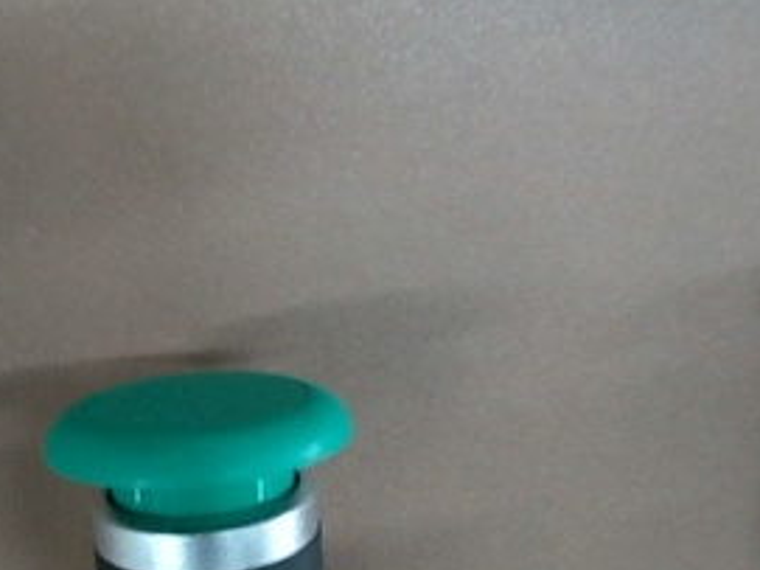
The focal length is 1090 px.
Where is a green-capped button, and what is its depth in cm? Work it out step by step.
Pixel: (192, 450)
Endpoints: (46, 450), (337, 450)
Size in the image = 337 − 46 = 291 px
Actual size ≈ 3.7 cm
Distance from the camera = focal length × actual size / size in the image = 1090 × 3.7 / 291 = 13.9 cm
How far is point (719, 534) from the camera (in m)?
0.189
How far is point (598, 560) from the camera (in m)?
0.188
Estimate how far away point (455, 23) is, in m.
0.158
